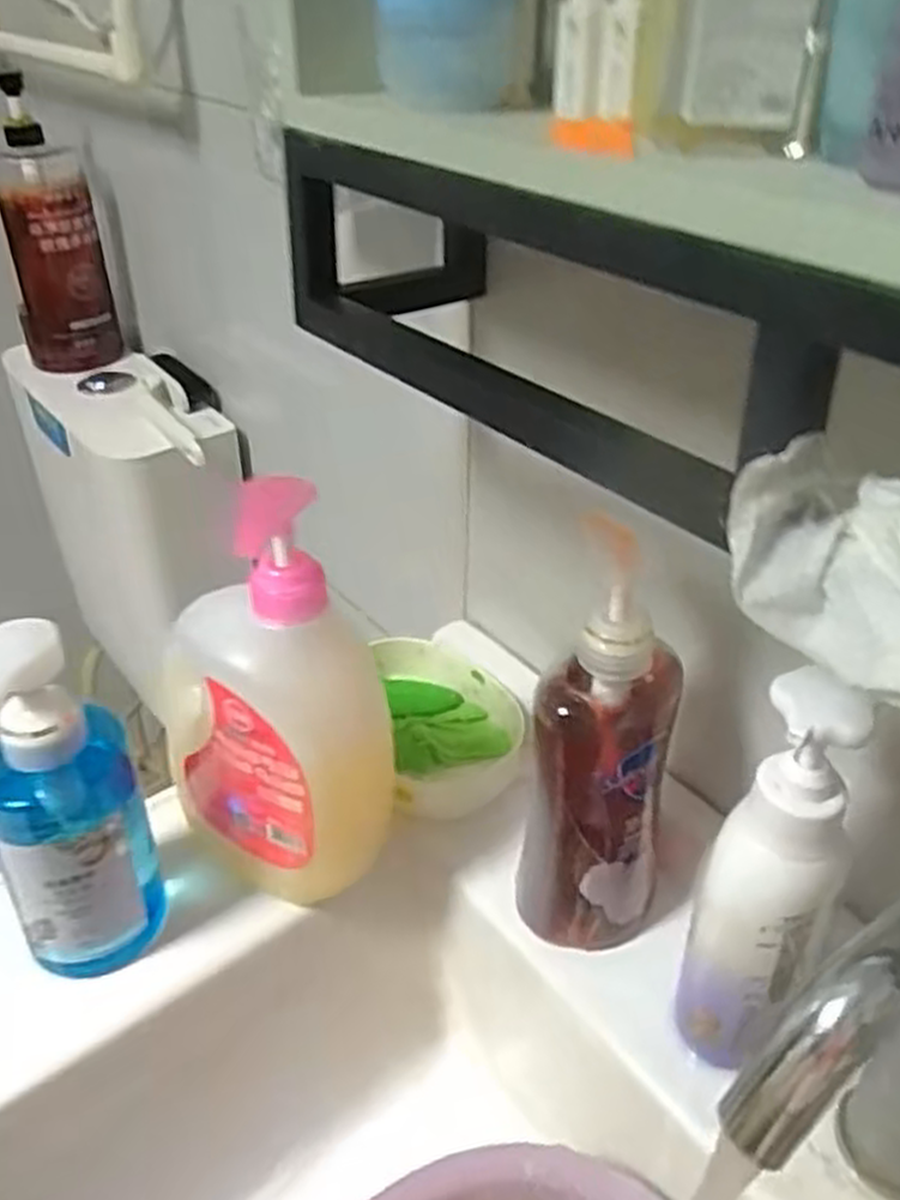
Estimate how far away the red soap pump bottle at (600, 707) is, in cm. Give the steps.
Endpoints: (628, 529), (569, 948)
Real span: about 21.2 cm
Apparent span = sqrt((628 - 569)^2 + (948 - 529)^2) = 423 px
Focal length: about 920 px
Depth = focal length * real span / apparent span = 920 * 21.2 / 423 = 46.1 cm
